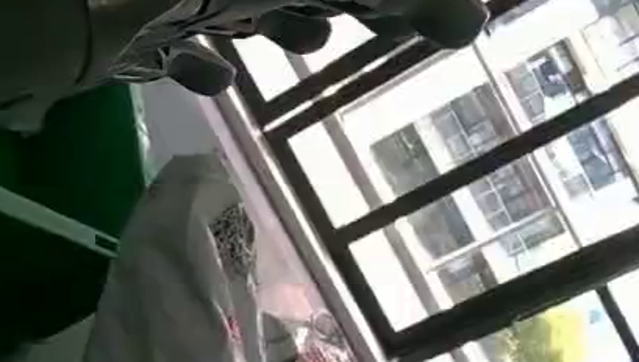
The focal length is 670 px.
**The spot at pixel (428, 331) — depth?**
It's 278.4 cm away.

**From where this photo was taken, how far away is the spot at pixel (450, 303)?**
Its depth is about 279.7 cm.

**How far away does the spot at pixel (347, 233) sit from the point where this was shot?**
Approximately 287.6 cm.

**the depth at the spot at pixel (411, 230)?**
282.7 cm or so.

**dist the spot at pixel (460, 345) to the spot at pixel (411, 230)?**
Close to 52.3 cm.

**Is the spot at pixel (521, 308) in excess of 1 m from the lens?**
Yes.

